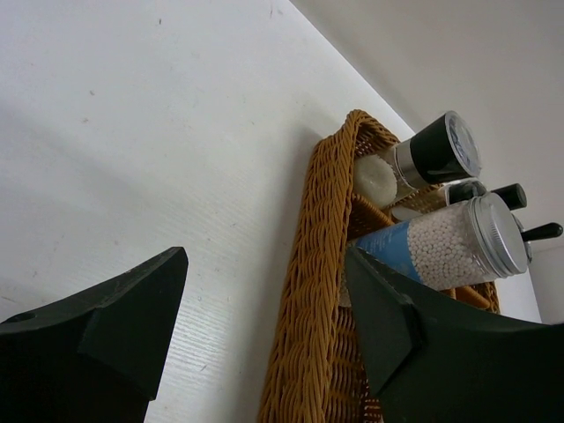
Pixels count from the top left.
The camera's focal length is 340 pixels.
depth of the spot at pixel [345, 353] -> approximately 30.4 cm
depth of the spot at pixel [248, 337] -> approximately 25.5 cm
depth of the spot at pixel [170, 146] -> approximately 26.8 cm
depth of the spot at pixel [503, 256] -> approximately 21.3 cm
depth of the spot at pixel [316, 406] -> approximately 19.7 cm
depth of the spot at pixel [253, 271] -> approximately 27.9 cm
